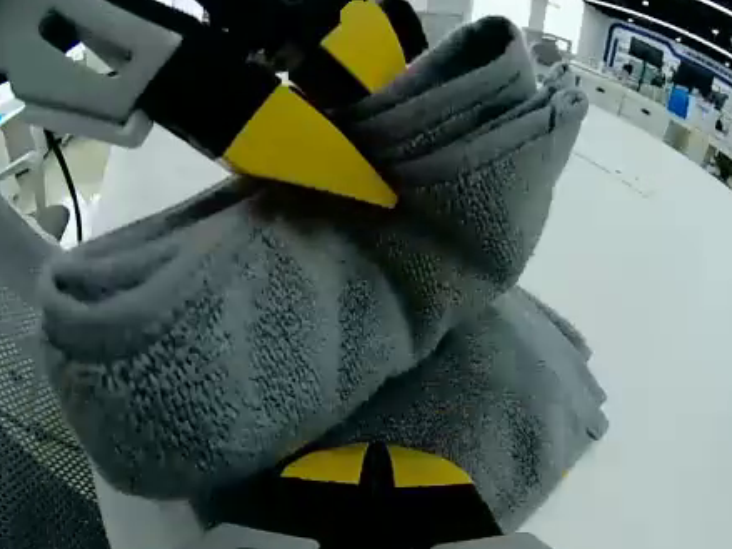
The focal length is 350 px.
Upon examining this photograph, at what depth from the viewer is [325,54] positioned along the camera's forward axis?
6.8 centimetres

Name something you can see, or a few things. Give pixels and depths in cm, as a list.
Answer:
- towel [305,304]: 8.6 cm
- person [397,12]: 154.5 cm

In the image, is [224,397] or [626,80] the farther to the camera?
[626,80]

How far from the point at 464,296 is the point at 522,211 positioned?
0.105 ft

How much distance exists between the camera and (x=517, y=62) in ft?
0.215

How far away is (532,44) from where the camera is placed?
2.022 metres

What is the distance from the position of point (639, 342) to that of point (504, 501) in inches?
5.56

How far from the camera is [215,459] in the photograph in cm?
7.0

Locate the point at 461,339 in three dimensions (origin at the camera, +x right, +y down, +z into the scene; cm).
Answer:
(3.9, 2.7, 13.8)

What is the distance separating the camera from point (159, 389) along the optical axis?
2.44 inches

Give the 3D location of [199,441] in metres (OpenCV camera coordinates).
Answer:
(-0.038, 0.038, 0.067)

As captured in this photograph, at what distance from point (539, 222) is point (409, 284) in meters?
0.043

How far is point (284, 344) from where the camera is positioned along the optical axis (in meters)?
0.082

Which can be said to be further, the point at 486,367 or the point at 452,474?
the point at 486,367

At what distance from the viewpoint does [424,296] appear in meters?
0.101

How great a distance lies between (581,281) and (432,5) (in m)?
3.916

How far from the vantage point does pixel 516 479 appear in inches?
4.21

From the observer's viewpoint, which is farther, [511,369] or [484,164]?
[511,369]
